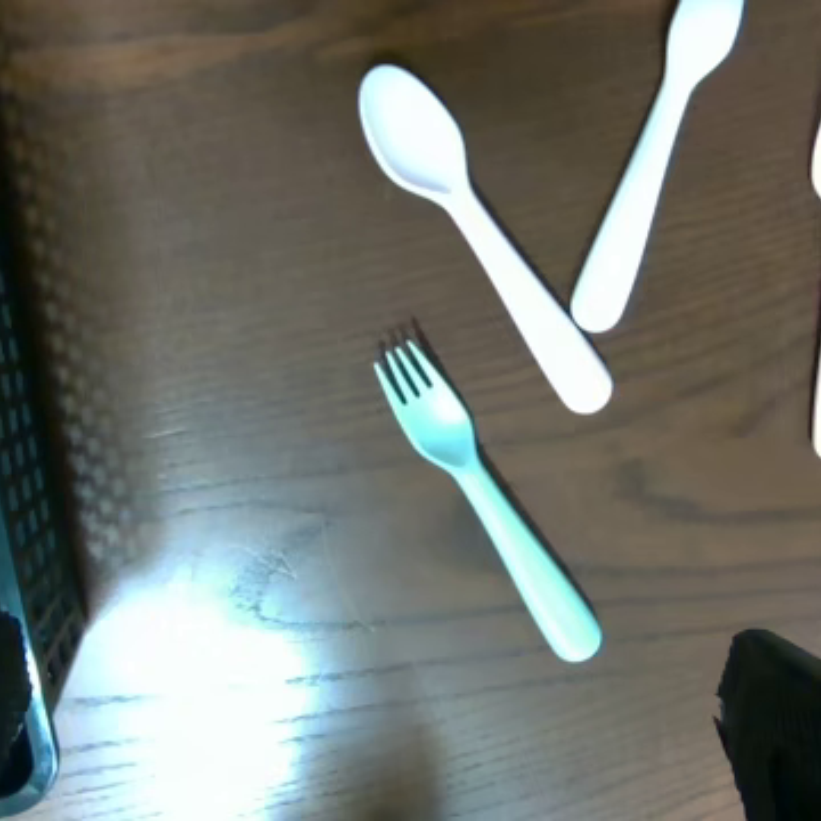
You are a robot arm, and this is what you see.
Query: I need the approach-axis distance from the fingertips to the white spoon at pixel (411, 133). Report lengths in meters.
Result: About 0.229 m, forward only.
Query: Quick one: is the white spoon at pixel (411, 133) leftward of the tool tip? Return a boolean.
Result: False
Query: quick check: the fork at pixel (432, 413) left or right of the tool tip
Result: I'd say right.
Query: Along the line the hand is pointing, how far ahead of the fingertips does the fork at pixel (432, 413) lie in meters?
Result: Roughly 0.201 m.
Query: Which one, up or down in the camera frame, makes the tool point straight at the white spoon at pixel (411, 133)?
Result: Should be up.
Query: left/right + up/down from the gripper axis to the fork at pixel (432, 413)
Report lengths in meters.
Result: Shift 0.025 m right and 0.056 m down.
